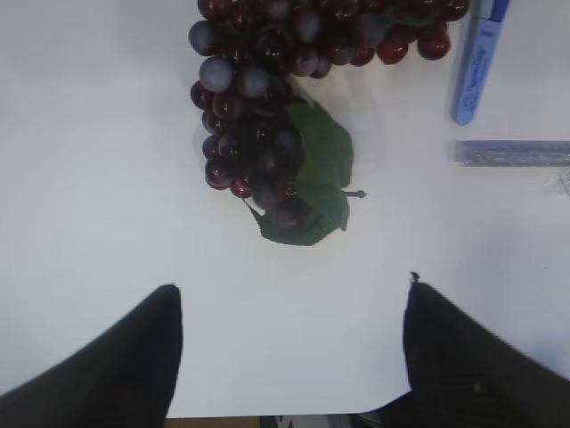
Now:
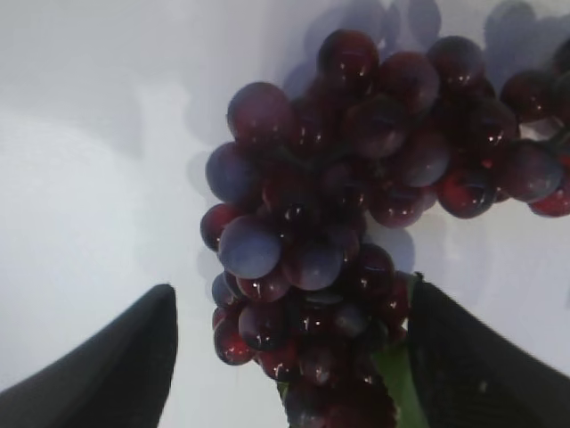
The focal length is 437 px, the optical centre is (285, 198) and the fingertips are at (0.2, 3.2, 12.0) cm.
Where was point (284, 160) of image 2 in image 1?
[232, 32]
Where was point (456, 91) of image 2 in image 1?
out of view
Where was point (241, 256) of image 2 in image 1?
[210, 71]
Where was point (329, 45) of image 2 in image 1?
out of view
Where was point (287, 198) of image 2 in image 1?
[234, 47]
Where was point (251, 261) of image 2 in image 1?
[216, 74]
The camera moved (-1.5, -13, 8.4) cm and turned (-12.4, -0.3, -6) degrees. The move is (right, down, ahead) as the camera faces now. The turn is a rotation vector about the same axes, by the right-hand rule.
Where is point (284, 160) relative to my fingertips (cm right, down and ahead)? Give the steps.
In image 1: (232, 32)
Lens distortion: small
Corrected for the turn = (232, 32) rotated by (12.4, 0.3, 6) degrees = (253, -93)
Shift in y = -93 - 160 = -253 px
Pixels from centre = -93 - 198 = -291 px
Depth = (focal length · move down - pixels from centre · move ahead) / shift = (437 · (-13) - (-291) · 8.4) / (-253) = (-5681 - (-2444.4)) / (-253) = -3236.6 / (-253) = 12.8 cm
Right of the camera = (x - centre x) · depth / focal length = (284 - 285) · 12.8 / 437 = 0.0 cm
Down from the camera = (y - centre y) · depth / focal length = (160 - 198) · 12.8 / 437 = -1.1 cm
From the fingertips = (right, down, depth) - fingertips = (0.0, -1.1, 12.8) - (0.2, 3.2, 12.0) = (-0.2, -4.3, 0.8) cm
Would closing now pinch that exact spot? no
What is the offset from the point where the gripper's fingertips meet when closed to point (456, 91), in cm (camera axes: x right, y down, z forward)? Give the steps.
In image 1: out of view, so can't triangulate
Estimated depth ≈ 13.7 cm
Right of the camera = (x - centre x) · depth / focal length = (456 - 285) · 13.7 / 437 = 5.4 cm
Down from the camera = (y - centre y) · depth / focal length = (91 - 198) · 13.7 / 437 = -3.4 cm
From the fingertips = (right, down, depth) - fingertips = (5.4, -3.4, 13.7) - (0.2, 3.2, 12.0) = (5.2, -6.6, 1.7) cm
Would closing now pinch that exact spot? no
